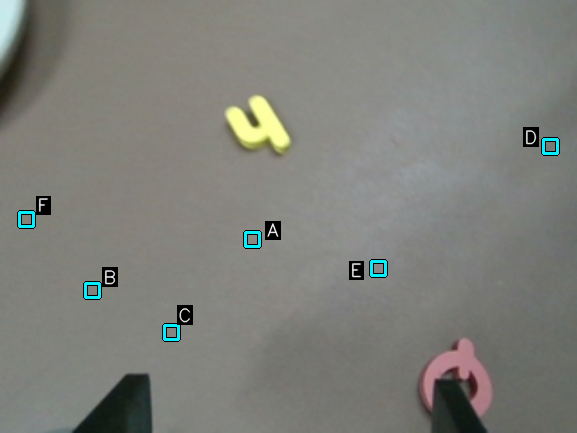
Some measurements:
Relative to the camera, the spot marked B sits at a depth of 241 millimetres.
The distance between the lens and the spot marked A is 247 millimetres.
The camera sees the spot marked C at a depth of 234 millimetres.
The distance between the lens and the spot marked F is 253 millimetres.
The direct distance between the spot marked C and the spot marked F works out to 96 millimetres.
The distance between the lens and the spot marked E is 241 millimetres.
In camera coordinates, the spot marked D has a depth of 260 millimetres.
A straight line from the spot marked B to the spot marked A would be 82 millimetres long.
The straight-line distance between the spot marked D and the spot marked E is 123 millimetres.
